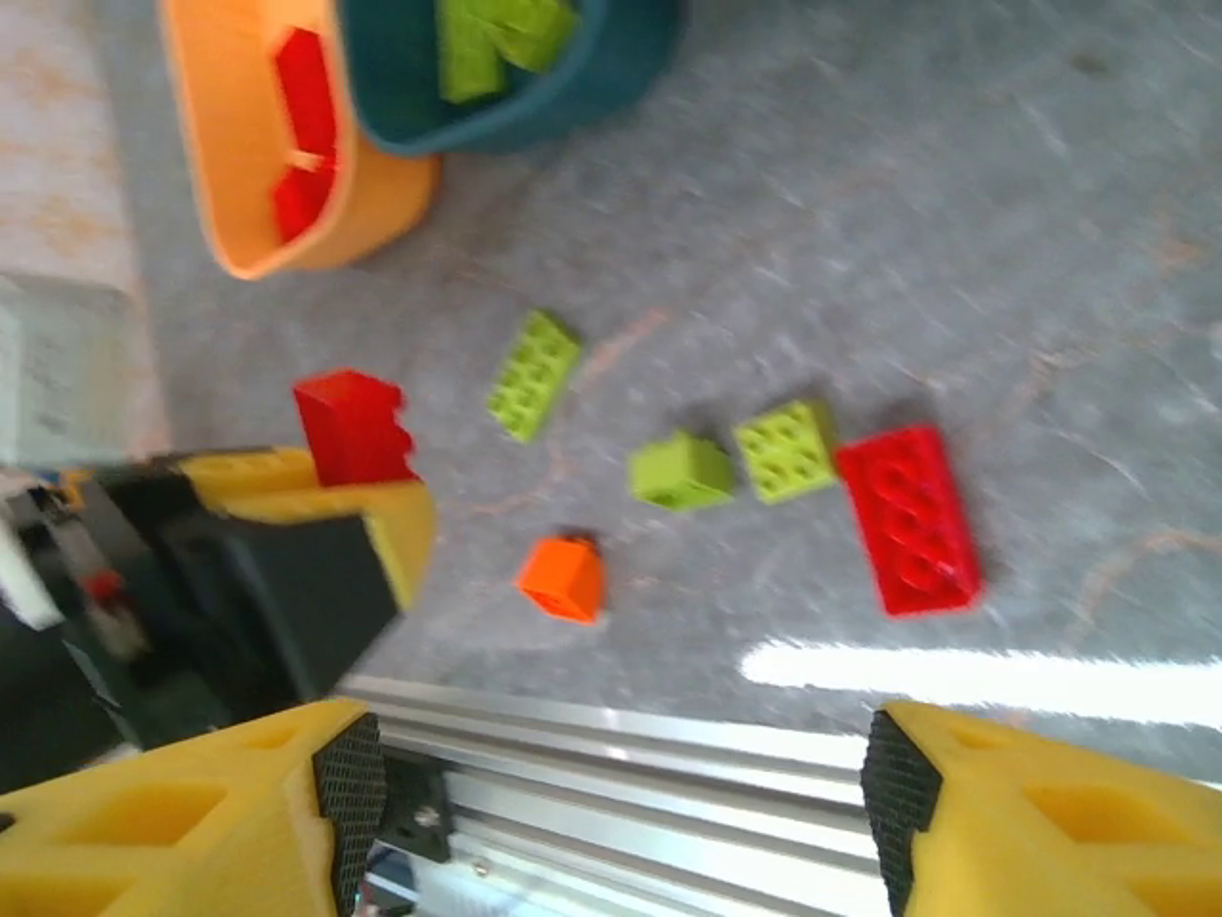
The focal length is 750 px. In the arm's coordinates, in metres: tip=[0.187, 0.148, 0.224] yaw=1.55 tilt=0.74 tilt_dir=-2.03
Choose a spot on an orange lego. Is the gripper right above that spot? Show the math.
Orange lego: pixel (562, 574)
Spot straight below the gripper: (1013, 477)
Offset right in the image ~ -0.189 m
Offset up in the image ~ -0.067 m
Image right, in the arm's axes = (cos(yaw), sin(yaw)) = (cos(1.55), sin(1.55)) = (0.021, 1.000)
Image up, in the arm's axes = (-sin(yaw), cos(yaw)) = (-1.000, 0.021)
Move = offset right * image right + offset up * image up = -0.189 * (0.021, 1.000) + (-0.067) * (-1.000, 0.021) = (0.063, -0.190) m
Goal = tip + move = (0.187, 0.148) + (0.063, -0.190) = (0.250, -0.042) m
Length of the move = sqrt(0.063**2 + (-0.190)**2) = 0.200 m
Lined up (within 0.02 m)? 0.200 >= 0.02, so no
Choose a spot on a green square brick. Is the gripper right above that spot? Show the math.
Green square brick: pixel (680, 472)
Spot straight below the gripper: (1013, 477)
Offset right in the image ~ -0.116 m
Offset up in the image ~ -0.007 m
Image right, in the arm's axes = (cos(yaw), sin(yaw)) = (cos(1.55), sin(1.55)) = (0.021, 1.000)
Image up, in the arm's axes = (-sin(yaw), cos(yaw)) = (-1.000, 0.021)
Move = offset right * image right + offset up * image up = -0.116 * (0.021, 1.000) + (-0.007) * (-1.000, 0.021) = (0.005, -0.116) m
Goal = tip + move = (0.187, 0.148) + (0.005, -0.116) = (0.192, 0.032) m
Length of the move = sqrt(0.005**2 + (-0.116)**2) = 0.116 m
Lined up (within 0.02 m)? 0.116 >= 0.02, so no
